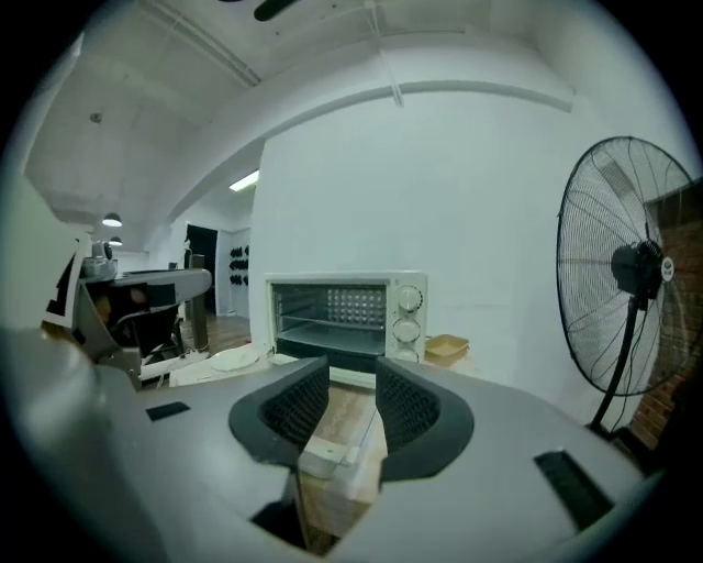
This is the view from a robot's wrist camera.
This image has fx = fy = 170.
> Does the surface at (409, 265) or the surface at (223, 221) sit farther from the camera?
Farther: the surface at (223, 221)
> What's the range from the camera to the surface at (211, 179) in centimetres?
The camera is 141.0 cm from the surface at (211, 179).
> From where this photo was taken, how far away is the knobs at (409, 297) in centimetres?
29.9 cm from the camera.
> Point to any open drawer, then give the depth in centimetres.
The camera can't see the open drawer from here.
